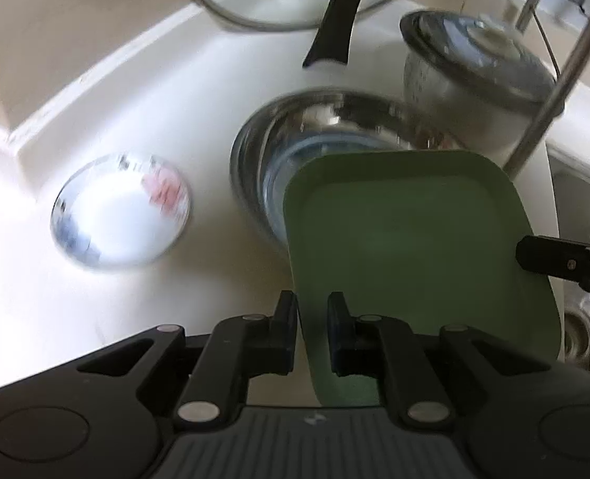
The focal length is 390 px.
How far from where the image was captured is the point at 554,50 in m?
0.433

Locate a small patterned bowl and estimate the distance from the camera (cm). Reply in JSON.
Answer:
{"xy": [122, 211], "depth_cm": 27.4}

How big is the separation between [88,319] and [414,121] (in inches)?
12.25

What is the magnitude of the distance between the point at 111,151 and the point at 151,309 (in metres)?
0.150

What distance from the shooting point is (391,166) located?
19.9 centimetres

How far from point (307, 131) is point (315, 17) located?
0.944 ft

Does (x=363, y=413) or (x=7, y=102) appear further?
(x=7, y=102)

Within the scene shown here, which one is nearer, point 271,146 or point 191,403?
point 191,403

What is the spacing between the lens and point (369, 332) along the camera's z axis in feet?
0.335

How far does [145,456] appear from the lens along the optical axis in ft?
0.165

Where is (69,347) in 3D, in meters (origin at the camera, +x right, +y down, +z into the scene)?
(-0.142, 0.071, 0.212)

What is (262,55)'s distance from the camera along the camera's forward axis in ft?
1.383

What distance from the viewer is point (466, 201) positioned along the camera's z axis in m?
0.196

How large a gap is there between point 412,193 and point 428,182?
0.042 feet

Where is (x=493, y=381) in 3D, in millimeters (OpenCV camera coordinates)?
(38, 29, 66)

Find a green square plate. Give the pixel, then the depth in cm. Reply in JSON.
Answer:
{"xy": [403, 240], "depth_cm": 18.7}

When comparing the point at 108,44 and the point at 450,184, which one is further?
the point at 108,44

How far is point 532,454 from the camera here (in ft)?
0.149

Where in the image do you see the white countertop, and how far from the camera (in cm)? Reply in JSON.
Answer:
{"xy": [9, 292], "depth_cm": 22.1}

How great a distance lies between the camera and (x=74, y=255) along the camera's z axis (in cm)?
24.1
